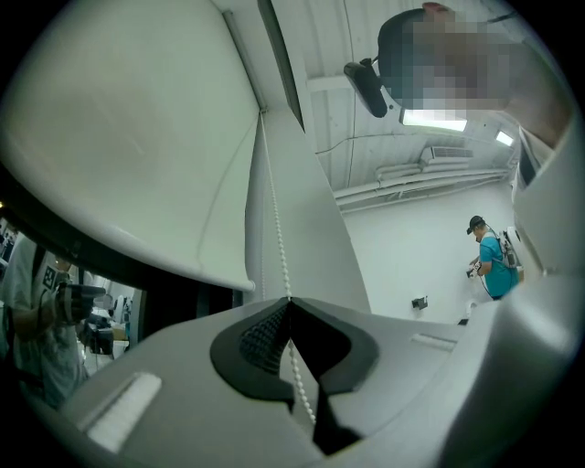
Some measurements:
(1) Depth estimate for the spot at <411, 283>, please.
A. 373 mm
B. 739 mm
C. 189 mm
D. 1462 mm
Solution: D
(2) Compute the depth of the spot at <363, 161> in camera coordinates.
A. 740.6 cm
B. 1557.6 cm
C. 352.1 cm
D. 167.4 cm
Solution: D
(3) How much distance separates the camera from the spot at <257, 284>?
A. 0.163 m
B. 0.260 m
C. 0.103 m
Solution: B
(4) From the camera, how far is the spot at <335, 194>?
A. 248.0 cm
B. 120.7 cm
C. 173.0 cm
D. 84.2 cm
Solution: C
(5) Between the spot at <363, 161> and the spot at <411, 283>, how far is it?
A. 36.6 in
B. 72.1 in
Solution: B
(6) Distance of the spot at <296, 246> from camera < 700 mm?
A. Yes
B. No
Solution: A
